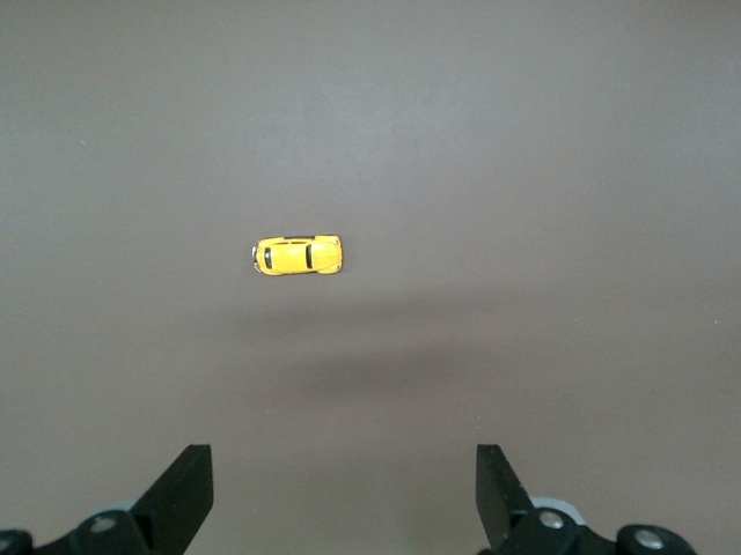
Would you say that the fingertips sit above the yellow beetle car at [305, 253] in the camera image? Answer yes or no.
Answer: no
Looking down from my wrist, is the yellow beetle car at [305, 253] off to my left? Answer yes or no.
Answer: yes
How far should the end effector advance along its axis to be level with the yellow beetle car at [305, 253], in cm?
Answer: 37.9
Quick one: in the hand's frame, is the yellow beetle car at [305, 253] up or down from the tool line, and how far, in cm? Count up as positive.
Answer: 6.4
